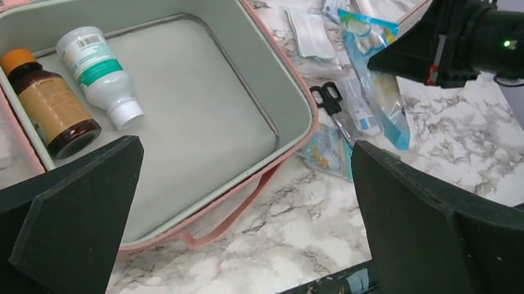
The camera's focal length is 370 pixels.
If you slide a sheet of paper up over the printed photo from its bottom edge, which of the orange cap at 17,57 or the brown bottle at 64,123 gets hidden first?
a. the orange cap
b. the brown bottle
b
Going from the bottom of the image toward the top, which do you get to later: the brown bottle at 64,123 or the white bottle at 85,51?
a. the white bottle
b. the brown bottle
a
